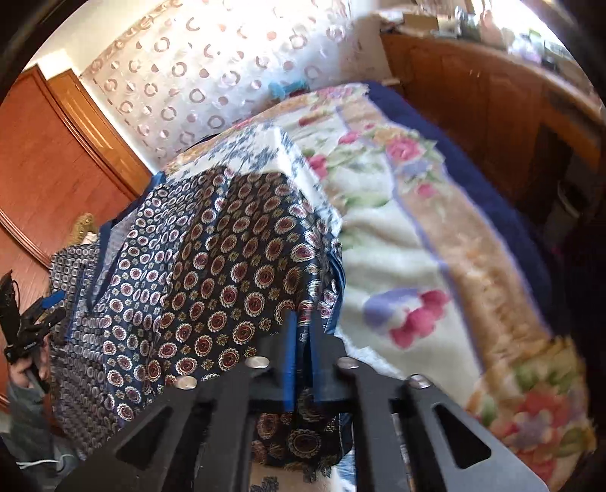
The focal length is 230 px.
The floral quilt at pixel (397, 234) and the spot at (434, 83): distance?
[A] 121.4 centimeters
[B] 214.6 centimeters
A
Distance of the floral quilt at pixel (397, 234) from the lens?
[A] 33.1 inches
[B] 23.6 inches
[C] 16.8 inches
C
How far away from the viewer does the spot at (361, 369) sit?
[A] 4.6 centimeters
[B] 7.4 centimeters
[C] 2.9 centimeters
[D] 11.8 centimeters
B
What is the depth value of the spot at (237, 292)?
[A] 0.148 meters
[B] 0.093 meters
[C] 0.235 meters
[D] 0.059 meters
A
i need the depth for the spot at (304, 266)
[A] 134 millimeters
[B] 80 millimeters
A
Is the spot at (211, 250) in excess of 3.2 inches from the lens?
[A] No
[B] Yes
B
